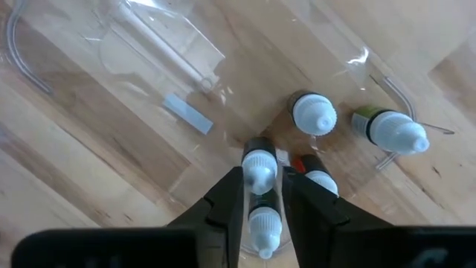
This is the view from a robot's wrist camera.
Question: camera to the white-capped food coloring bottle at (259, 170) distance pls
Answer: 102 mm

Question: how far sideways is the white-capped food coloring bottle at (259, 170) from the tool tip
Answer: left by 3 mm

